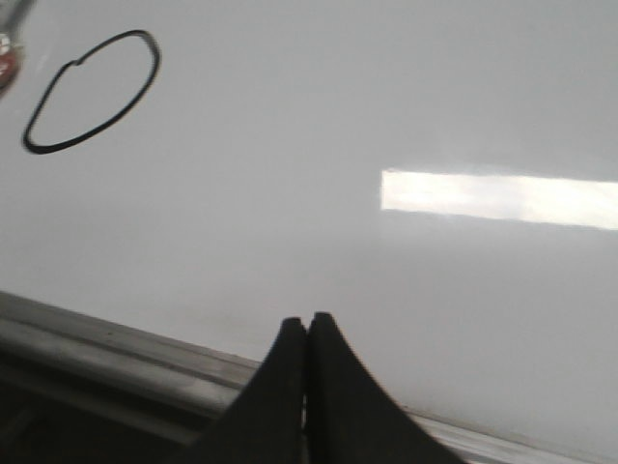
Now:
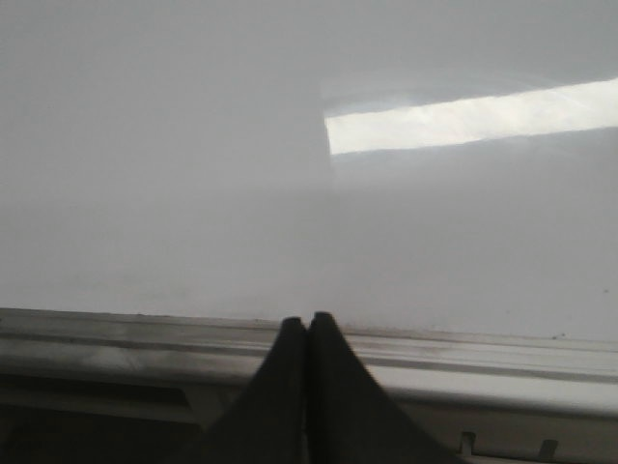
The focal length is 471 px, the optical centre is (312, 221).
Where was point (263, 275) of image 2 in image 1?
hidden
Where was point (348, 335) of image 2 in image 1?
[417, 417]
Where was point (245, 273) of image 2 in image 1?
hidden
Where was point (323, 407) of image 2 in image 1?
on the gripper
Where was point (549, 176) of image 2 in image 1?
out of view
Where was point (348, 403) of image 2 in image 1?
on the gripper
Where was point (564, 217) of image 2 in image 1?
out of view
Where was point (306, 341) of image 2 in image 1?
on the gripper
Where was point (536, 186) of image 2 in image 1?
out of view
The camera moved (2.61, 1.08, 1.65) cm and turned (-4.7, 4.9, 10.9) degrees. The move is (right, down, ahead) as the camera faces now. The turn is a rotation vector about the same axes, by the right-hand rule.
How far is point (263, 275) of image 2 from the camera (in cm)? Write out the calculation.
In image 1: hidden, so can't triangulate
Estimated depth ≈ 20.7 cm
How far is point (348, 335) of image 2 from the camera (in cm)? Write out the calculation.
In image 1: (417, 417)
Lens distortion: small
Corrected for the turn = (417, 417) rotated by (4.7, -4.9, -10.9) degrees = (403, 352)
Shift in x = 403 - 348 = 55 px
Pixels from centre = 403 - 312 = 91 px
Depth = (focal length · move right - pixels from centre · move ahead) / shift = (471 · 2.61 - 91 · 1.65) / 55 = (1229.31 - 150.15) / 55 = 1079.16 / 55 = 19.6 cm
